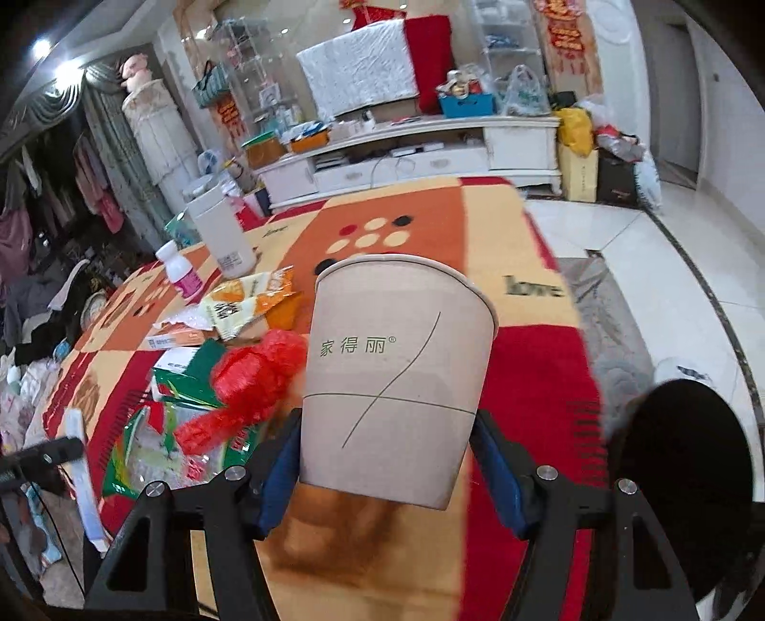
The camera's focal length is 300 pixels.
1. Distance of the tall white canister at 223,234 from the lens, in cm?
Depth: 37.6 cm.
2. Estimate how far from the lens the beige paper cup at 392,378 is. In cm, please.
Around 8.7 cm.
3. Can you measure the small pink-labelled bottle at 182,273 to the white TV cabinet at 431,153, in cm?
I get 149.1 cm.
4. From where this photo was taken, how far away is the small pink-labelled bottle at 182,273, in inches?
Approximately 15.9 in.
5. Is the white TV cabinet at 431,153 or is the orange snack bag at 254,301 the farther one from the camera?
It would be the white TV cabinet.
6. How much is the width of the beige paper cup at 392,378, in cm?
Something like 6.4 cm.
